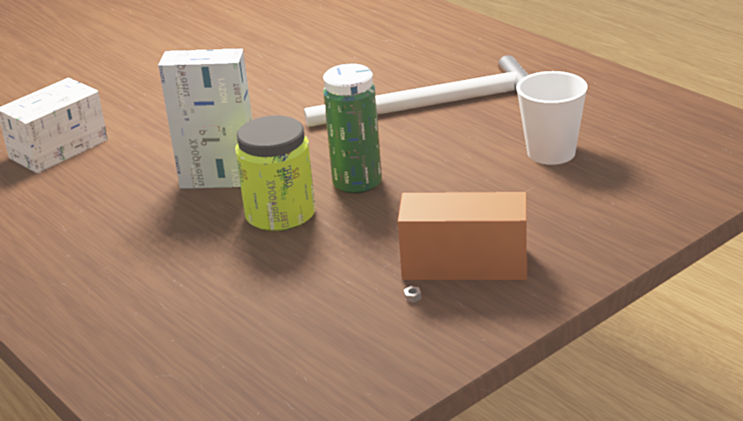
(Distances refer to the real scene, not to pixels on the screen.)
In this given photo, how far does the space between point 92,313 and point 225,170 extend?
280 mm

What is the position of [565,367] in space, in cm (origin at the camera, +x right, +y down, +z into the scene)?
(34.3, 27.8, 220.1)

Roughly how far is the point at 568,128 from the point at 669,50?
1888mm

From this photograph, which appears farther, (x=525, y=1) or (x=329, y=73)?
(x=525, y=1)

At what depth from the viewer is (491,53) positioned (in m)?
1.823

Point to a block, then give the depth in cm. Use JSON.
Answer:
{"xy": [463, 236], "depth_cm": 130.8}

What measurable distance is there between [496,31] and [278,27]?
0.345 meters

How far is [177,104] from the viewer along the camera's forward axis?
1487 millimetres

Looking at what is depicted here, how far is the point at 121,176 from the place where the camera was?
1.586 metres

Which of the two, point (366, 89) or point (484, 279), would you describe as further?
point (366, 89)

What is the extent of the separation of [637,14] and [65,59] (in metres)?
2.023

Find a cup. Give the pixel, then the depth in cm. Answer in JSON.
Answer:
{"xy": [551, 117], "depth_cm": 149.1}

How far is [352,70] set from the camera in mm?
1460

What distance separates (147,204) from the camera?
1.521m

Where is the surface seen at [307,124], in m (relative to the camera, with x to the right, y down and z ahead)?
(-0.086, -0.115, 1.663)

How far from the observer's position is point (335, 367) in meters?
1.225

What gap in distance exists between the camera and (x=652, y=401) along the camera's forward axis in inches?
83.08

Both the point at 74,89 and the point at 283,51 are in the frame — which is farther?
the point at 283,51

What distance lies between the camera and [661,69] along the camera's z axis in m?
3.189
